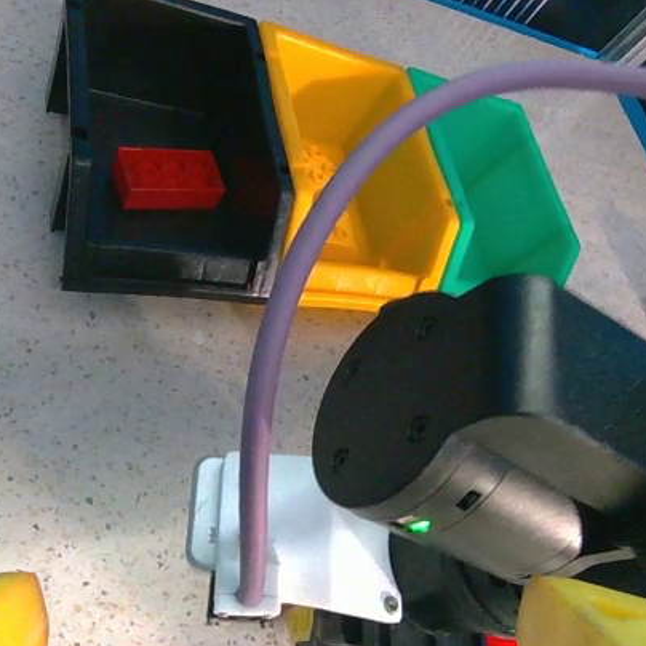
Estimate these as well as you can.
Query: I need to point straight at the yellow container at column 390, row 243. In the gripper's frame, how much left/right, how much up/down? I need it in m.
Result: Right by 0.08 m; down by 0.04 m.
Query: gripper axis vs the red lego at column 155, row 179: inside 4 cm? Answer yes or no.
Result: No.
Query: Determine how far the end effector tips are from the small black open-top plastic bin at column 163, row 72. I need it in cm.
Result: Around 40 cm.
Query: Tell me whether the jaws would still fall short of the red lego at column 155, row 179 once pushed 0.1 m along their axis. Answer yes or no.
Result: Yes.
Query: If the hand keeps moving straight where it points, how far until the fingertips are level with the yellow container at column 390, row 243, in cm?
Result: Around 38 cm.
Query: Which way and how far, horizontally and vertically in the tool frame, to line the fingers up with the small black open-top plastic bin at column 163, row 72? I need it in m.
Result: Left by 0.08 m; up by 0.07 m.
